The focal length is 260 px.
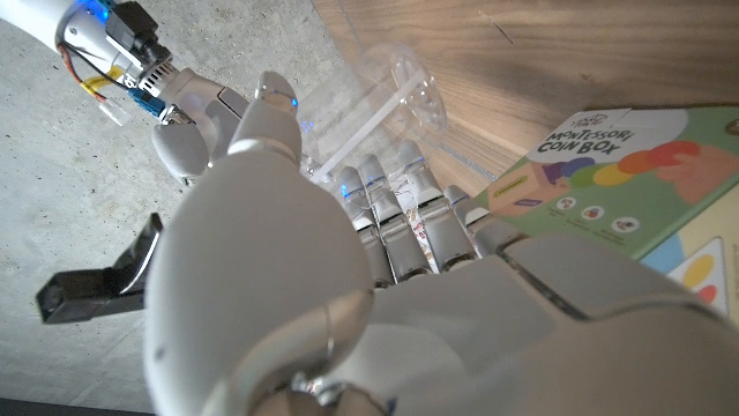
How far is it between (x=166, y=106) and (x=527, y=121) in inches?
13.61

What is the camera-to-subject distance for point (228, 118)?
0.29 m

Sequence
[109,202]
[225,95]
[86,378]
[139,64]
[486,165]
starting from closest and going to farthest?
[139,64] → [225,95] → [486,165] → [109,202] → [86,378]

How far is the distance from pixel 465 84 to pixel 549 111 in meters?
0.10

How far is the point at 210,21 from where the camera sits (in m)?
0.58

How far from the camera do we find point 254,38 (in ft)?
2.05

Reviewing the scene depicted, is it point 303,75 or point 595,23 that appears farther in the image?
point 303,75

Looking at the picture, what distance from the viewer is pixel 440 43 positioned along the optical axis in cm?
27.6

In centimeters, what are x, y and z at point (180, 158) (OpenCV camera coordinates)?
(-17.3, -4.9, 24.3)

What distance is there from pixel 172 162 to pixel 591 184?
1.041 feet

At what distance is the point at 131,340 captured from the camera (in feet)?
3.03

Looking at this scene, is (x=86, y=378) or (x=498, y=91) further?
(x=86, y=378)

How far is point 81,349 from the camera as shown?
0.87 m

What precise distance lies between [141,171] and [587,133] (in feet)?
2.95

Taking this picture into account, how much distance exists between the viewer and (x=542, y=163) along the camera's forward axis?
166mm

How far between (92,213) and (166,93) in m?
0.70

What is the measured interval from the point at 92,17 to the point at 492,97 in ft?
1.19

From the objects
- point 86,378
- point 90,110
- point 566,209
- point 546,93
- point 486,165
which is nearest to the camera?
point 566,209

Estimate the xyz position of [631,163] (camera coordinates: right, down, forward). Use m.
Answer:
(0.131, -0.023, 0.125)

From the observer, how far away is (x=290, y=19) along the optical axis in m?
0.63

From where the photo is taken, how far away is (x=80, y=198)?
2.182ft

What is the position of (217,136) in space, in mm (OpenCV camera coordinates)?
(-159, -78, 280)

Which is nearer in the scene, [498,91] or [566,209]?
[566,209]
